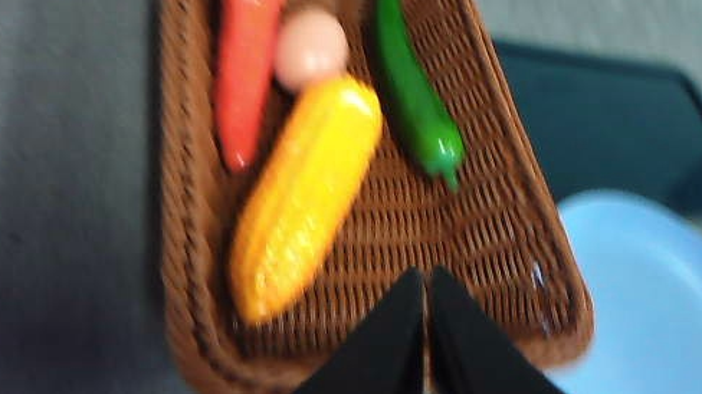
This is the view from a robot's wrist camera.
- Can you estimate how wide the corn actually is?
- 4.3 centimetres
